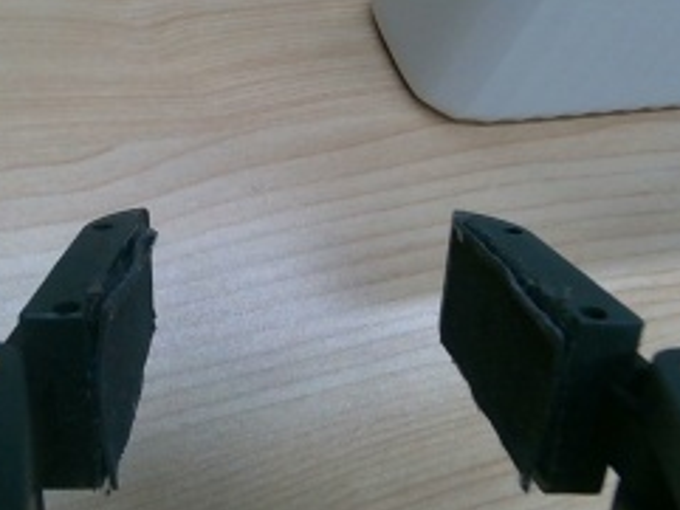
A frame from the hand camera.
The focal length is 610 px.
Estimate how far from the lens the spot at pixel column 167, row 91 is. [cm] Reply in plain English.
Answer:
Around 17.6 cm.
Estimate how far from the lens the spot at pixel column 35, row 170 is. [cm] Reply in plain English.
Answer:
Around 15.0 cm.
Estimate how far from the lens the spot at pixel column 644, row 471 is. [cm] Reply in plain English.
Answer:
Around 7.1 cm.
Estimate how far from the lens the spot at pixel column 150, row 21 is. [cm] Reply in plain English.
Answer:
Around 18.9 cm.
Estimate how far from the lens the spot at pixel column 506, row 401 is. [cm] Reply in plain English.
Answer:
Around 8.8 cm.
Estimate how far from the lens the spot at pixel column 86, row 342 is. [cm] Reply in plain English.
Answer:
Around 6.8 cm.
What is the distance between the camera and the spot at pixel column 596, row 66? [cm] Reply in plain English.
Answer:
The spot at pixel column 596, row 66 sits about 19.3 cm away.
